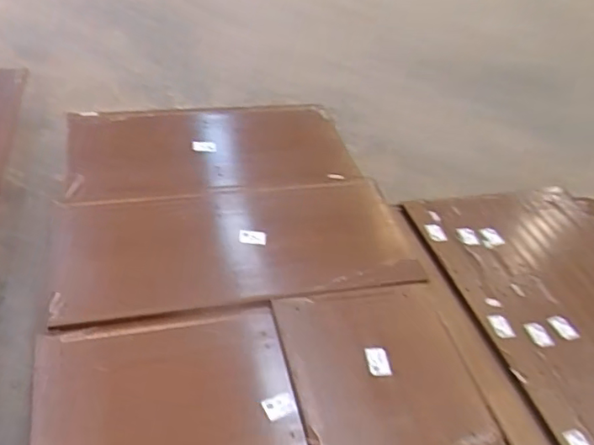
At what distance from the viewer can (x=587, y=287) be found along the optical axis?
1.61 metres

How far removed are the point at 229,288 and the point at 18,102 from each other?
118.4cm

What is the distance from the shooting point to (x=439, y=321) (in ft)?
4.21

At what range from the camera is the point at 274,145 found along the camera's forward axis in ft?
5.31

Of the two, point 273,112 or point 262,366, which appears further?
point 273,112

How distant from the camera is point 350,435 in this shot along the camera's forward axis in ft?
3.47

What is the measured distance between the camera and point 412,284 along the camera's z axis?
133.2cm

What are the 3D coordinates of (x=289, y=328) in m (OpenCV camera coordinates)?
(-0.018, 0.228, 1.206)

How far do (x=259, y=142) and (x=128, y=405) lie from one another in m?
0.84

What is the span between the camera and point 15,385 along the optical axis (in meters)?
1.27

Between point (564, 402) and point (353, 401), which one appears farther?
point (564, 402)

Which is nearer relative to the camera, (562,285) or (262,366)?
(262,366)

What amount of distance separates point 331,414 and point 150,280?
0.51 meters

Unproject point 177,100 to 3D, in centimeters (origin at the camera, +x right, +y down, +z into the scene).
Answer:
(-47.0, -47.9, 220.9)

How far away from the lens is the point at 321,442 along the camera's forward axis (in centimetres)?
101.8

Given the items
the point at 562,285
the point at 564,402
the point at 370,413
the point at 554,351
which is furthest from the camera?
the point at 562,285

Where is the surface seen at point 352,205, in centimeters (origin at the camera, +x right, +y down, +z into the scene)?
(14.3, -4.4, 148.9)

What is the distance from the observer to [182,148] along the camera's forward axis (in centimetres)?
159.1

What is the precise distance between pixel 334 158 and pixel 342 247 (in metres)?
0.30

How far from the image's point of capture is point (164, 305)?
1246mm

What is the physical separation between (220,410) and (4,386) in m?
0.58

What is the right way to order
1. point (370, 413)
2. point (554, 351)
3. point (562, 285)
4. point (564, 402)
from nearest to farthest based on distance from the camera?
point (370, 413)
point (564, 402)
point (554, 351)
point (562, 285)

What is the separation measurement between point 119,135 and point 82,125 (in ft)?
0.34
